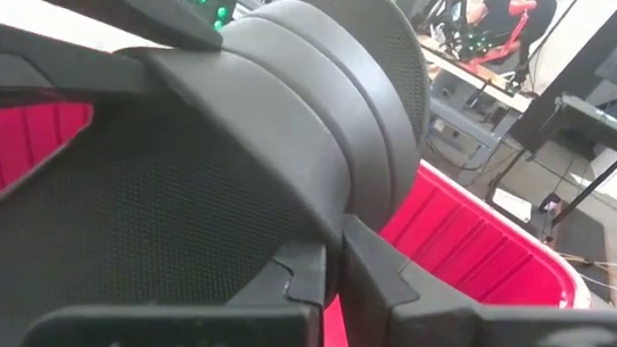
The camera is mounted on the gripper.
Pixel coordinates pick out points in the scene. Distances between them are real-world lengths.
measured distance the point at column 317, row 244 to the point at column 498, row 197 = 3.2 m
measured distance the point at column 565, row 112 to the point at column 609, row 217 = 1.8 m
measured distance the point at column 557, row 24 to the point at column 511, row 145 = 1.0 m
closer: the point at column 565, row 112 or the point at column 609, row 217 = the point at column 565, row 112
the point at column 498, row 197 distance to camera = 2.9 m
